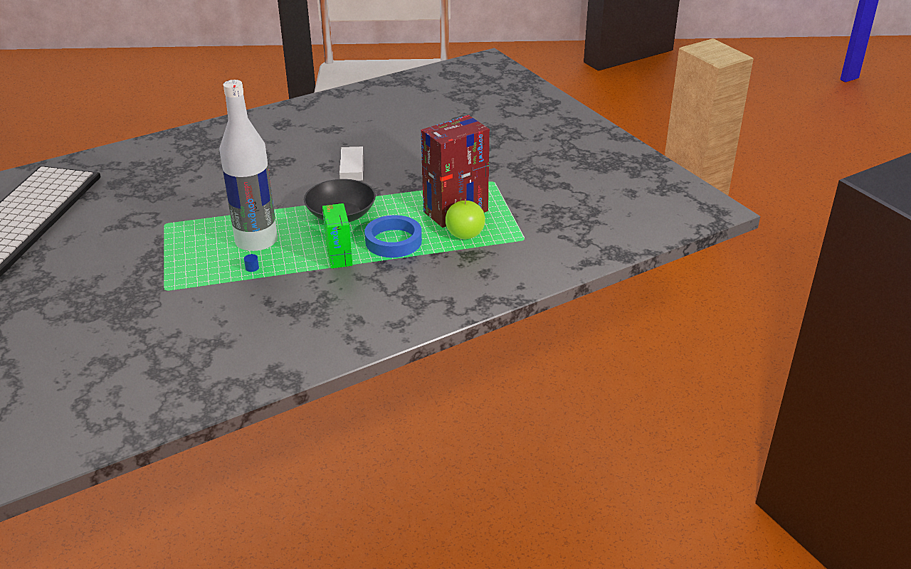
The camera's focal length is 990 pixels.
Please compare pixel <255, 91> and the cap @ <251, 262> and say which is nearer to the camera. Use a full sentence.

Comparing pixel <255, 91> with the cap @ <251, 262>, the nearer to the camera is the cap @ <251, 262>.

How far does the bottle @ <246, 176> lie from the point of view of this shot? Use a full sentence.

In this image, the depth of the bottle @ <246, 176> is roughly 1.65 meters.

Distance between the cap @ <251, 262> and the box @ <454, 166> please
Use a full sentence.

Going straight from the cap @ <251, 262> to the box @ <454, 166> covers 0.39 meters.

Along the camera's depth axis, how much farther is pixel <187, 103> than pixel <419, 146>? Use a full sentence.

Pixel <187, 103> is more remote from the camera than pixel <419, 146> by 1.99 meters.

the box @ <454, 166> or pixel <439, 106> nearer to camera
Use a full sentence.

Comparing how far the box @ <454, 166> and pixel <439, 106> are from the camera, the nearer is the box @ <454, 166>.

